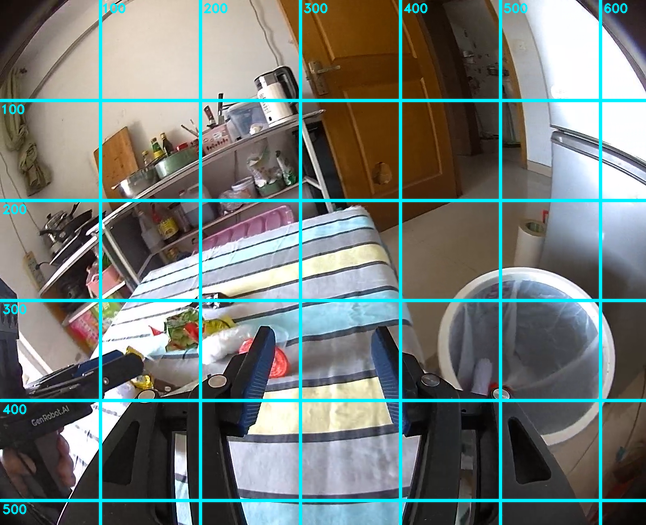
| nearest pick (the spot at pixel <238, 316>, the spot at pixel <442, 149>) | the spot at pixel <238, 316> |
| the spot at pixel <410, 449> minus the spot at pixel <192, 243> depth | -117cm |
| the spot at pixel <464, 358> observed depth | 30cm |
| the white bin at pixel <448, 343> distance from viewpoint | 23cm |
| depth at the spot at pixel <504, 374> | 33cm |
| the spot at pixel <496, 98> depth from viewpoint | 202cm |
